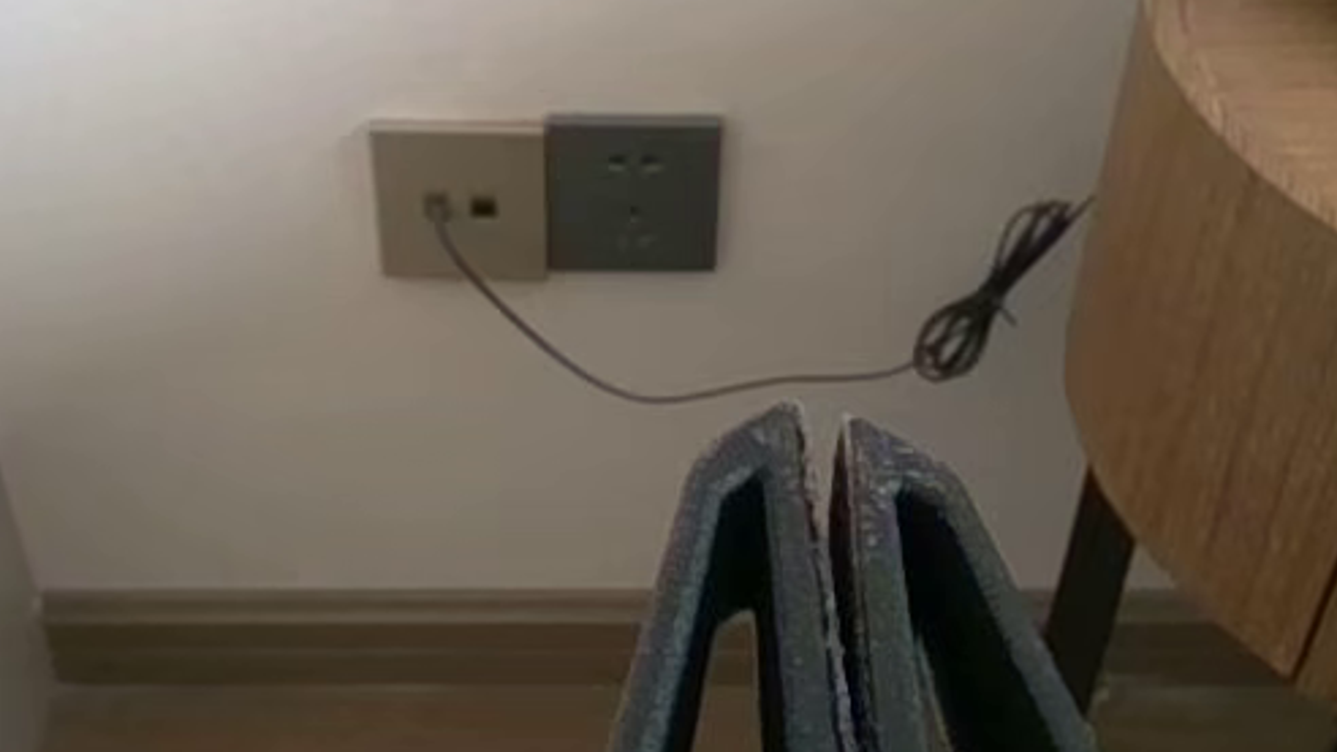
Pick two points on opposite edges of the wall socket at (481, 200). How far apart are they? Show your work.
Actual size ≈ 8.8 cm
Edge pixels: (376, 200), (544, 200)
Apparent size = 544 − 376 = 168 px
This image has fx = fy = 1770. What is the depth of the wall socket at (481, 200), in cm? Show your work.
Depth = focal length × actual size ÷ apparent size = 1770 × 8.8 ÷ 168 = 92.7 cm
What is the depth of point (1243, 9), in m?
0.60
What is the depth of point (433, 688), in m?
1.14
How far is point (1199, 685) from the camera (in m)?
1.16
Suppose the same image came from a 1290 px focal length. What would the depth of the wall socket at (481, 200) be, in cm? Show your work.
Depth = focal length × actual size ÷ apparent size = 1290 × 8.8 ÷ 168 = 67.6 cm
